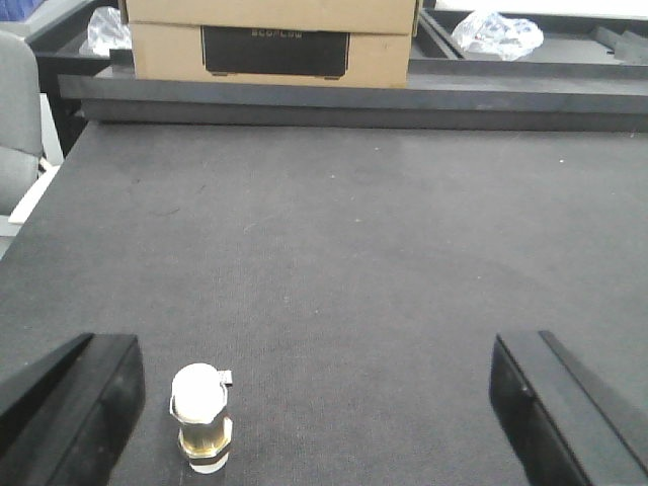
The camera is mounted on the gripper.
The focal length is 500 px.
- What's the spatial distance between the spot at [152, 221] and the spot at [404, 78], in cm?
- About 51.3 cm
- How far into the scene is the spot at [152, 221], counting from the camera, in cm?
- About 66.0 cm
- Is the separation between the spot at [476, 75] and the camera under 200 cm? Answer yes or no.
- Yes
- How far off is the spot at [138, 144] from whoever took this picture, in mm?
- About 827 mm
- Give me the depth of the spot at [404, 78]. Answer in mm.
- About 897 mm
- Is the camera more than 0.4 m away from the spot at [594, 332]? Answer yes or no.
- Yes
